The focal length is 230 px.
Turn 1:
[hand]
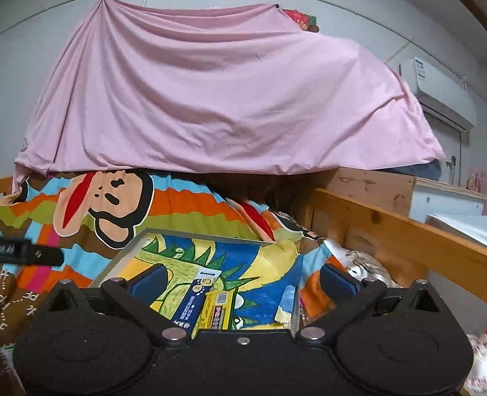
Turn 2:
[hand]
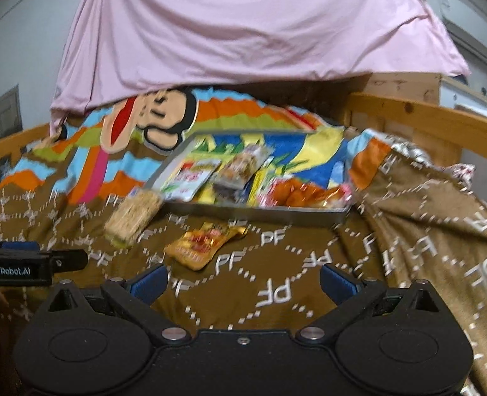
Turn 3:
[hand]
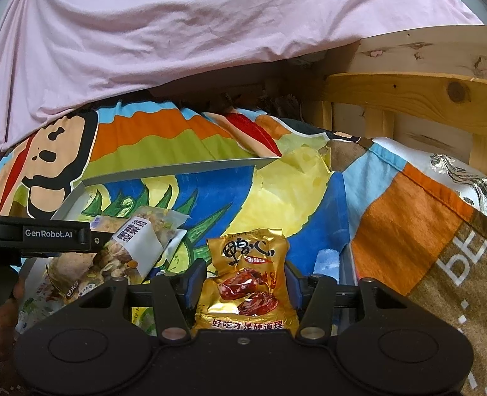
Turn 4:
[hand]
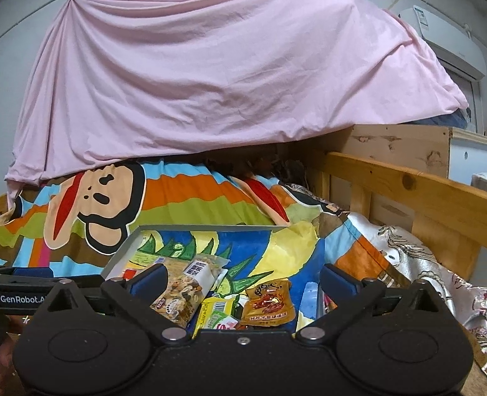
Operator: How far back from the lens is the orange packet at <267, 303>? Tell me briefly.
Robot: Estimated at 10.2 inches.
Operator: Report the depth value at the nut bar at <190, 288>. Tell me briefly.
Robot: Roughly 11.2 inches from the viewpoint.
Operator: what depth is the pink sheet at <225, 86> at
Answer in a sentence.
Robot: It's roughly 20.1 inches from the lens.
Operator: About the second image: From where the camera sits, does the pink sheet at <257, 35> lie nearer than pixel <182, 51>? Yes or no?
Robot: Yes
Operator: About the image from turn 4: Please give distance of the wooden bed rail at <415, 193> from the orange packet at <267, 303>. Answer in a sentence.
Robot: That's roughly 10.0 inches.
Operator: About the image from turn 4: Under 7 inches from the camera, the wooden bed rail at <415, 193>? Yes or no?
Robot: No
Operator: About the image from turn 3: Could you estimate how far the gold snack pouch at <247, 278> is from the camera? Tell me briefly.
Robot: Looks like 5.1 inches.
